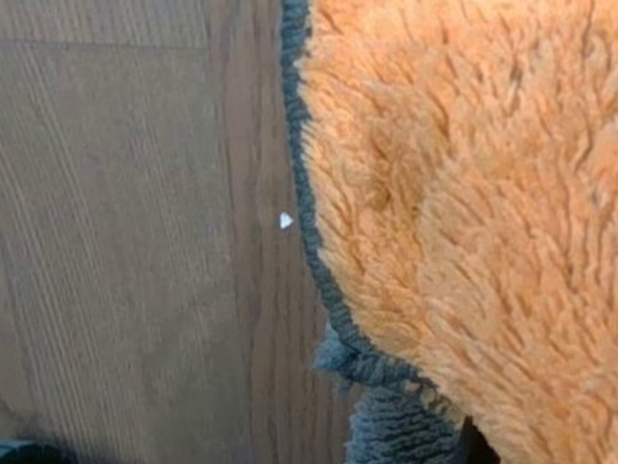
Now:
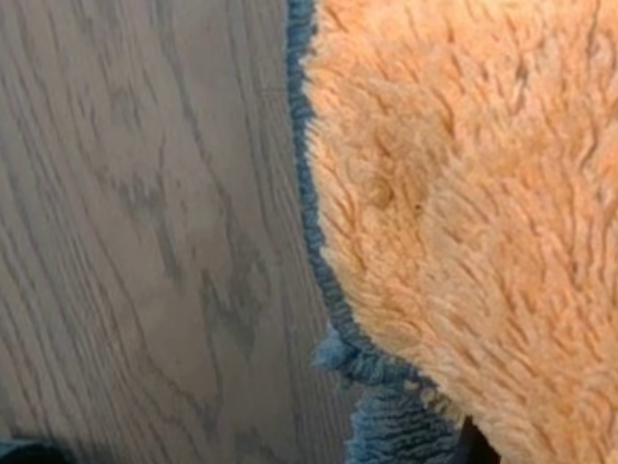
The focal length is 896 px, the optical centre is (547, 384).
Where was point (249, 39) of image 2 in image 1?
out of view
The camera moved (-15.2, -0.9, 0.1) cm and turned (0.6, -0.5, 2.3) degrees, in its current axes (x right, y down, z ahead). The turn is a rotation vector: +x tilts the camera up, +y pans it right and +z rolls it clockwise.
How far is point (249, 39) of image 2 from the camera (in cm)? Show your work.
In image 1: out of view, so can't triangulate
Depth by eye ≈ 42.0 cm
